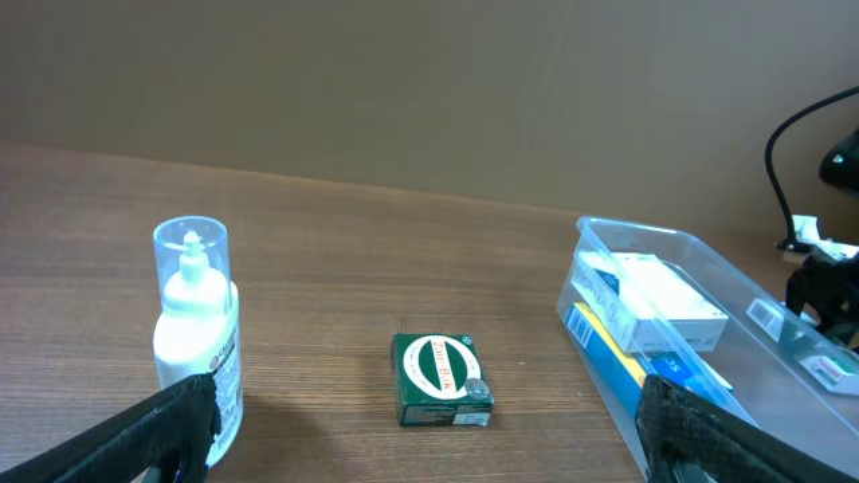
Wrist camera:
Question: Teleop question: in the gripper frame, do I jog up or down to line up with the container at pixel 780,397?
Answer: down

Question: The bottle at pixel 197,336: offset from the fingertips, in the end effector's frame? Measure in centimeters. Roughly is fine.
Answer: 10 to the left, 5 down and 9 forward

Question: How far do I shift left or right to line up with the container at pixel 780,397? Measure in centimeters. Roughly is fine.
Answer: 26 to the right

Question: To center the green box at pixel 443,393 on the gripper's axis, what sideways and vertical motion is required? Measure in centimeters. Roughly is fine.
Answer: 1 to the right and 14 down

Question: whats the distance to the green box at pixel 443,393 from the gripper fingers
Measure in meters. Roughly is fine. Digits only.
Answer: 0.20

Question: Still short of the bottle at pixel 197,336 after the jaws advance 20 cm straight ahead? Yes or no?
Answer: no

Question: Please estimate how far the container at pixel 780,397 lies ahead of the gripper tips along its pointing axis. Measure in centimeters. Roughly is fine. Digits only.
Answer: 17

